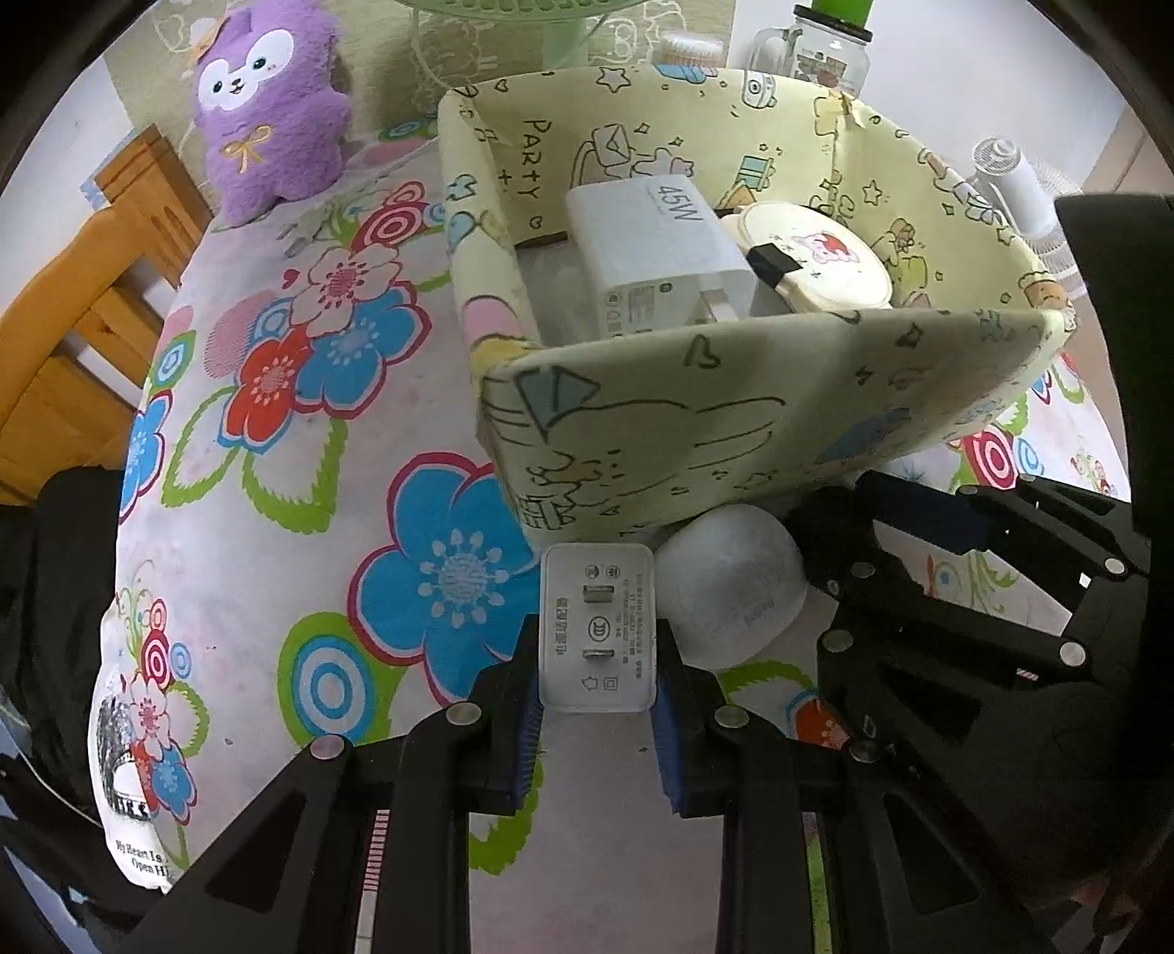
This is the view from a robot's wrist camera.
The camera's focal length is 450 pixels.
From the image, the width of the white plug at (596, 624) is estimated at 0.026 meters.
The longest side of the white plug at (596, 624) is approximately 0.038 meters.
